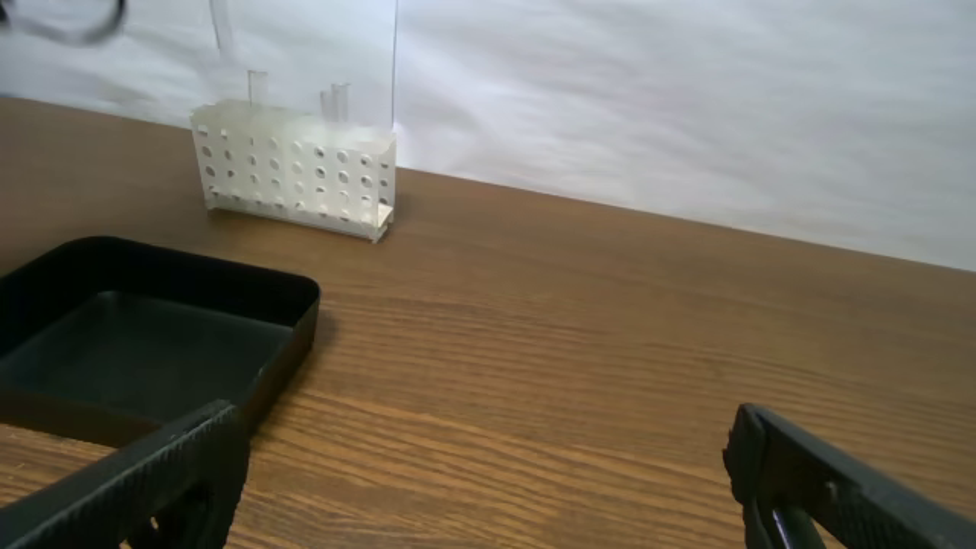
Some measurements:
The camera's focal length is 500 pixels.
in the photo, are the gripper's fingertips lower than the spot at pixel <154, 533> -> no
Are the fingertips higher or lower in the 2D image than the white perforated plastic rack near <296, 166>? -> lower
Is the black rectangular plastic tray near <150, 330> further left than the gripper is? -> yes
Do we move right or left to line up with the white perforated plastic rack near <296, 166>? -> left
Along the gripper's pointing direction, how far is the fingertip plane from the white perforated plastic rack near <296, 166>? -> 38 centimetres
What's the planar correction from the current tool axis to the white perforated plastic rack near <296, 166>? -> left by 18 centimetres, down by 5 centimetres
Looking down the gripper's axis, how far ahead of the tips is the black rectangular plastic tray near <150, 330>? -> 21 centimetres
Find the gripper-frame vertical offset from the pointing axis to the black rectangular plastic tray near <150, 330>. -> down by 12 centimetres
